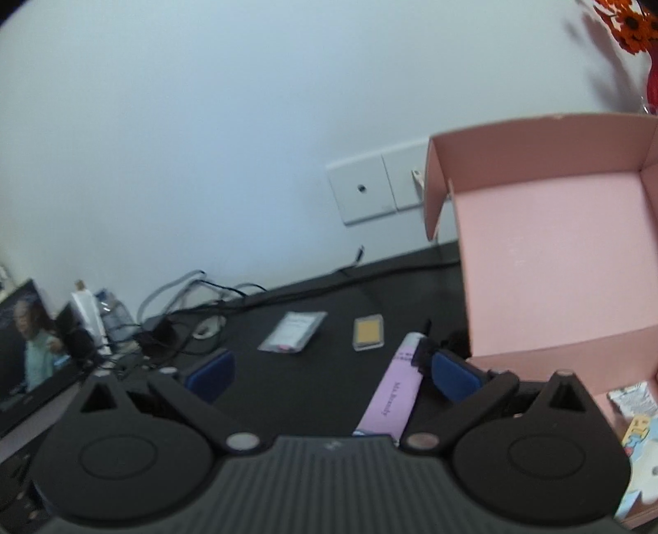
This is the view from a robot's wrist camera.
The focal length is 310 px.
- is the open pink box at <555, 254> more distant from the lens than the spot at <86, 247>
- No.
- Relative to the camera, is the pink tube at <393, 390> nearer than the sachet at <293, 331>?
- Yes.
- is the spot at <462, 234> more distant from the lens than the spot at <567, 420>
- Yes.
